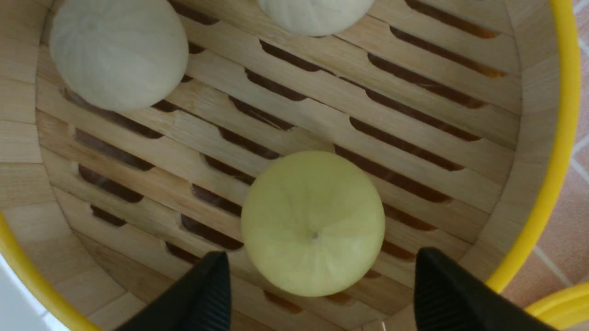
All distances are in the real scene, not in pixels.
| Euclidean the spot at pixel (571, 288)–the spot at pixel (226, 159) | 0.16 meters |
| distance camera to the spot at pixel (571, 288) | 0.18 meters |
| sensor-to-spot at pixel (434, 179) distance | 0.18 meters |
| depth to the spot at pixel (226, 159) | 0.19 meters |
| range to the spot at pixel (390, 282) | 0.18 meters |
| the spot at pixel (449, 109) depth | 0.18 meters |
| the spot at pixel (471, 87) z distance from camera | 0.17 meters |
